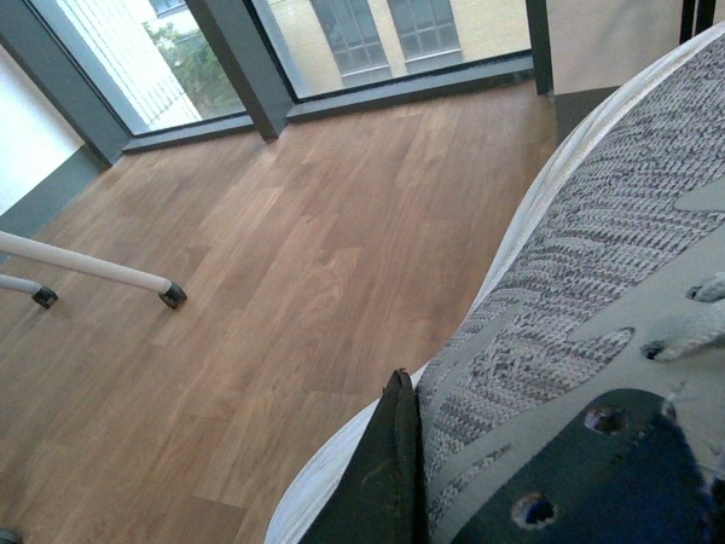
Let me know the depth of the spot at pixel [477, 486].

70 mm

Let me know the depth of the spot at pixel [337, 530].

62 mm

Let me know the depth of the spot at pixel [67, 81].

1805 mm

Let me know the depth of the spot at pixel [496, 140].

1126 mm

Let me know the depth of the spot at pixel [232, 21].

1433 mm

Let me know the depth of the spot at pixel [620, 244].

90 mm

